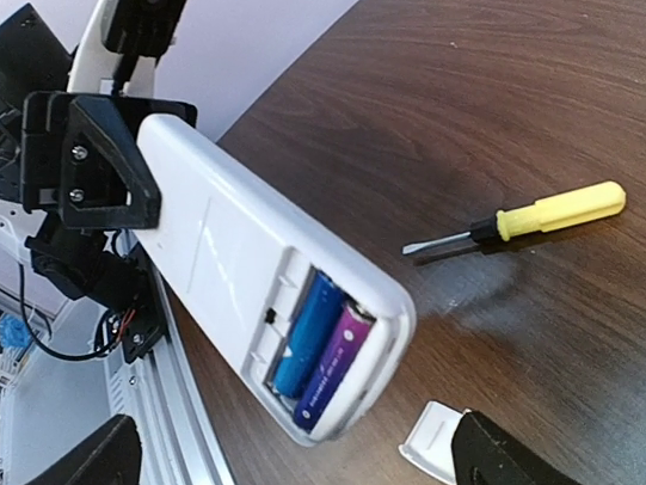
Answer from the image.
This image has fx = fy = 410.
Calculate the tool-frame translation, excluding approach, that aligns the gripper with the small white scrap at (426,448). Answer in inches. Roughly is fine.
Move 3 in to the right and 4 in down.
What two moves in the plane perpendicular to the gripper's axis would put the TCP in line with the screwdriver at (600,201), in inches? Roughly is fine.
The in-plane displacement from the gripper axis to the screwdriver at (600,201) amounts to 7 in to the right and 1 in up.
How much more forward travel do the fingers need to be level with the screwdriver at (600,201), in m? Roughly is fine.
0.11 m or so.
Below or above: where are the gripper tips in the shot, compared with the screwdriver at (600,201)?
In the shot, the gripper tips are below the screwdriver at (600,201).
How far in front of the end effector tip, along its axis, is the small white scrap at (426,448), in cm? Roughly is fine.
Around 6 cm forward.
